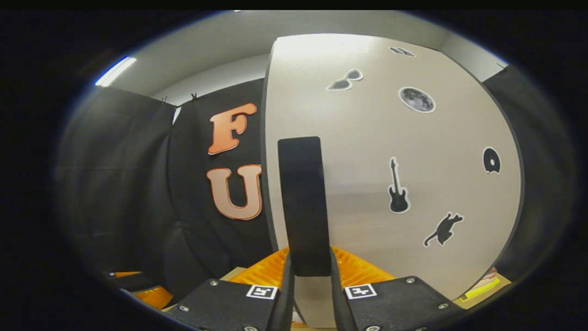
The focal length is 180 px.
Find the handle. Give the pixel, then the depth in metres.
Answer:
[304, 204], 0.117 metres

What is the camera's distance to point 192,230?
2.403ft

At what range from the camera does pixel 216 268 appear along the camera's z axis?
71.7 cm

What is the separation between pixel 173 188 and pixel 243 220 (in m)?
0.449

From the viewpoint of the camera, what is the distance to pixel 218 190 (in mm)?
808

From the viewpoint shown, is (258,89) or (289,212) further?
(258,89)

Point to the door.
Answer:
[395, 133]

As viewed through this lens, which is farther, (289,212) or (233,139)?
(233,139)

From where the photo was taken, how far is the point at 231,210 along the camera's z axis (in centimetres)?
80.5

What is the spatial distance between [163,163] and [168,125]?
266 mm

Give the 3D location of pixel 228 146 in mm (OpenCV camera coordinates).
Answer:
(-340, -114, 847)

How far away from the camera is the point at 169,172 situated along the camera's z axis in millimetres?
791

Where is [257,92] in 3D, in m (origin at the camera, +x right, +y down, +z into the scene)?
(-0.218, -0.482, 0.918)

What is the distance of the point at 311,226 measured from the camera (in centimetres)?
11.6

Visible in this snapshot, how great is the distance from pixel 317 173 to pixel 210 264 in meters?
0.964

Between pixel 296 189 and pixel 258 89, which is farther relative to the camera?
pixel 258 89

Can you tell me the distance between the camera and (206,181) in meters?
0.815

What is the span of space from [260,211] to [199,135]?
57.4 cm

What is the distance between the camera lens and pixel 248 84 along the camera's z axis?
0.920 m
